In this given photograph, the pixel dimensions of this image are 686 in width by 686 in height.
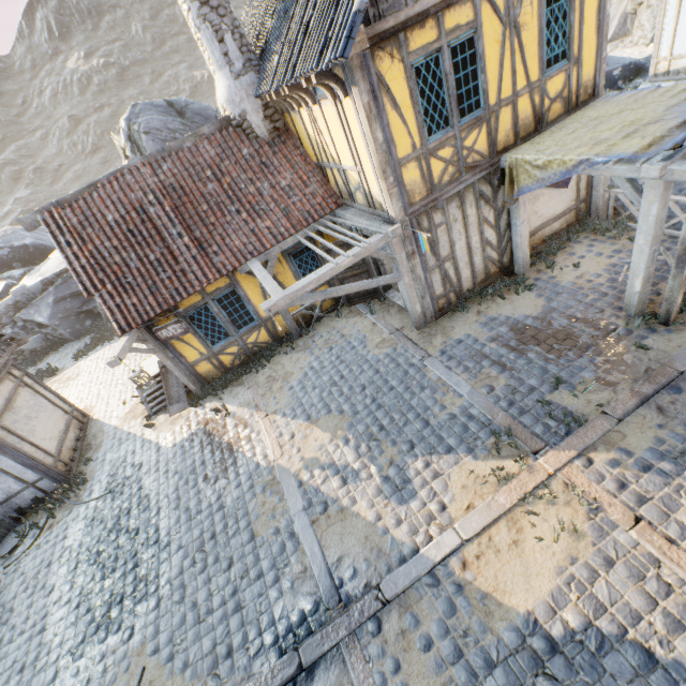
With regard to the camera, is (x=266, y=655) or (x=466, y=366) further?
(x=466, y=366)

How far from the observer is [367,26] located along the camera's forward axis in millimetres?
5156

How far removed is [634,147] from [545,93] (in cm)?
279

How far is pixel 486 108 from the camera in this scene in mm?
6836

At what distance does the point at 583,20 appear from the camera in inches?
269

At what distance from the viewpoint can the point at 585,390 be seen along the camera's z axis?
613cm

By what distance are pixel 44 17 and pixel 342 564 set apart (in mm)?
122515

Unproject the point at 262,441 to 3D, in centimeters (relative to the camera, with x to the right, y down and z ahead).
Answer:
(-194, 235, 822)

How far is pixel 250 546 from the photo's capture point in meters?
6.41

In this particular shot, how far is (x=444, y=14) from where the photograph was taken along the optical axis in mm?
5758

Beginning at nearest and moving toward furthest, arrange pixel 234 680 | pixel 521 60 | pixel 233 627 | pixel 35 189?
1. pixel 234 680
2. pixel 233 627
3. pixel 521 60
4. pixel 35 189

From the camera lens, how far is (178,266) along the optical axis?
8.82m

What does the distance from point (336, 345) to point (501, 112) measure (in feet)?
21.5

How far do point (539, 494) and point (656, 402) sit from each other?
252 cm

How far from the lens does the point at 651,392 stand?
5.69m

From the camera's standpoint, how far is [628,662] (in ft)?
12.4

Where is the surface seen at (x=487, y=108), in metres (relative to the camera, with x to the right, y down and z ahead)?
(2.87, -4.66, 6.83)

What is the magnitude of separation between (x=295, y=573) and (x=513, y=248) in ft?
28.4

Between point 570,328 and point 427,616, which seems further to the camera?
point 570,328

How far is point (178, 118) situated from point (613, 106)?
52.7 ft

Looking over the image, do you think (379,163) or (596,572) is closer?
(596,572)

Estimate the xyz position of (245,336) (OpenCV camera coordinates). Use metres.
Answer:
(-2.92, -0.21, 10.31)

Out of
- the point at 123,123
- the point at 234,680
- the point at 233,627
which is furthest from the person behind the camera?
the point at 123,123
